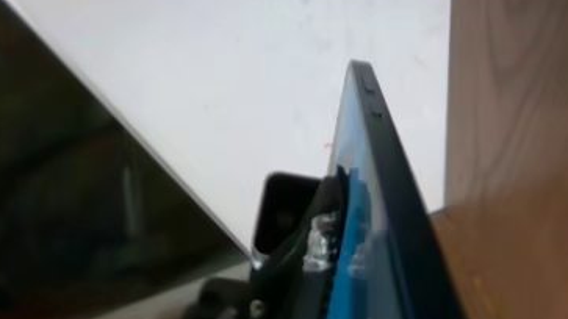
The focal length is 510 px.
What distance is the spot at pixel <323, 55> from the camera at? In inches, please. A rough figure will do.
20in
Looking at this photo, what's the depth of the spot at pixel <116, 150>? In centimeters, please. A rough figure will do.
113cm
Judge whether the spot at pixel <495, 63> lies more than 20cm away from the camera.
yes
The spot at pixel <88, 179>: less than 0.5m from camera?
no
